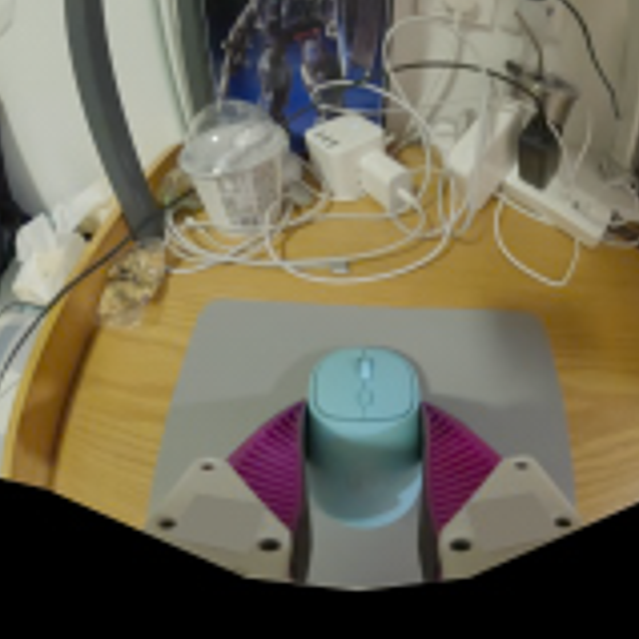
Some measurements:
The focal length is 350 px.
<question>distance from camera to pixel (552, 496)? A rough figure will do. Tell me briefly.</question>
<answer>Close to 3 inches.</answer>
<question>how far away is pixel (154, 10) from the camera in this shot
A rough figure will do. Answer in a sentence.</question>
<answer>I'd say 10 inches.</answer>
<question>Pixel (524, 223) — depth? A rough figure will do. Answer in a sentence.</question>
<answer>Pixel (524, 223) sits about 12 inches away.</answer>
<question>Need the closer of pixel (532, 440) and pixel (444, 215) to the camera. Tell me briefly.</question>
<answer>Closer: pixel (532, 440)</answer>
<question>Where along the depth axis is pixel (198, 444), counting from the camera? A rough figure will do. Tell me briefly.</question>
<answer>8 inches, roughly.</answer>
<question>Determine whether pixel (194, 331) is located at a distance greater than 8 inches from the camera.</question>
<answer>yes</answer>
